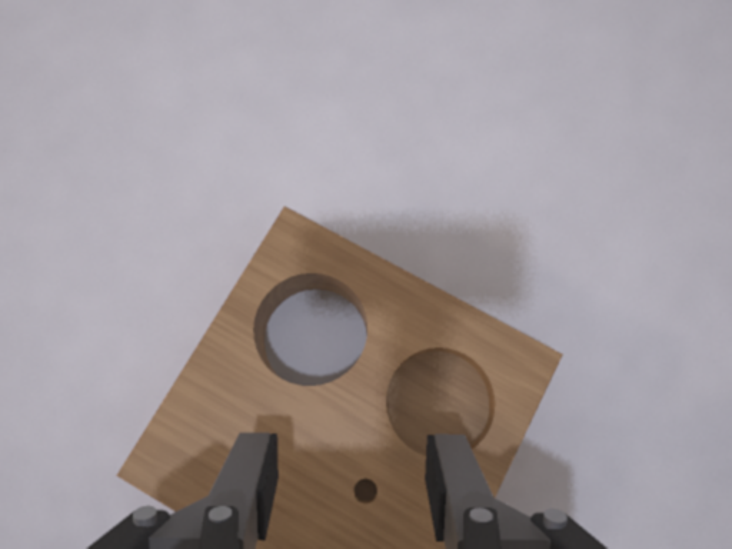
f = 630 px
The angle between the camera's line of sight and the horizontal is 76 deg.
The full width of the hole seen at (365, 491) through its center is 7 millimeters.
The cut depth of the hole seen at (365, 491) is 7 millimeters.
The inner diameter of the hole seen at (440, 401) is 33 millimeters.
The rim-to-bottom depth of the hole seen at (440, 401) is 9 millimeters.
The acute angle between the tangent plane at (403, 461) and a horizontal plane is 0 deg.
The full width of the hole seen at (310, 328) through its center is 35 millimeters.
